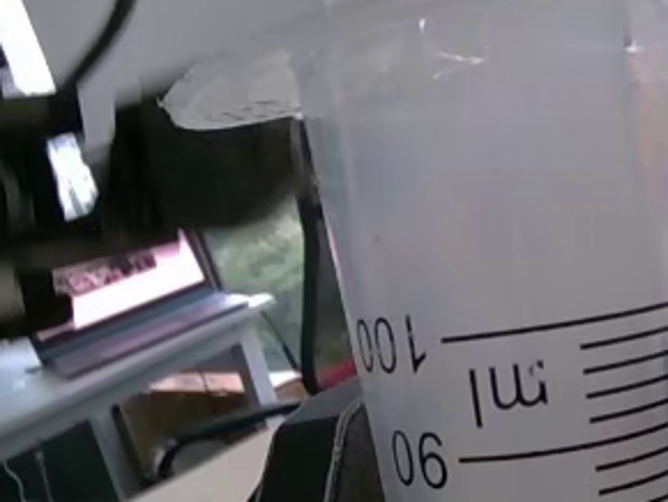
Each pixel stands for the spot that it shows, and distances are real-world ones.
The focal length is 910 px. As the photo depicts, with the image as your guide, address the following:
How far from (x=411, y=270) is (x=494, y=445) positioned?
1.6 centimetres

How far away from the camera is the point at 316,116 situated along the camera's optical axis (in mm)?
84

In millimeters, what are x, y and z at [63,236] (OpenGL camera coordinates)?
(-52, 2, -187)

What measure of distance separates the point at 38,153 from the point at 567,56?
0.13m

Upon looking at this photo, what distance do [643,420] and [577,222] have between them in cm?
1.8

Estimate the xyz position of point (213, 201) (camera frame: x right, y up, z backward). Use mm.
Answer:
(-23, 9, -188)

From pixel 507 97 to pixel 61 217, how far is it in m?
0.13

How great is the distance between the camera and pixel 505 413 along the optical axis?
7.3 cm

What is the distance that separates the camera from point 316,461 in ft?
0.26

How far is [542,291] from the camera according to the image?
73 mm

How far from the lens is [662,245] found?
0.08m

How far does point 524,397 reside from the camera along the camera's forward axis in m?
0.07

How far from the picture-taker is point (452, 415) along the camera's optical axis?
75 mm

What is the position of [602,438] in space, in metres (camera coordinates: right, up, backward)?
(0.022, -0.016, -0.073)

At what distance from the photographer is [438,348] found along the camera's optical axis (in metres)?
0.08

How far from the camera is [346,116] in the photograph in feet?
0.26
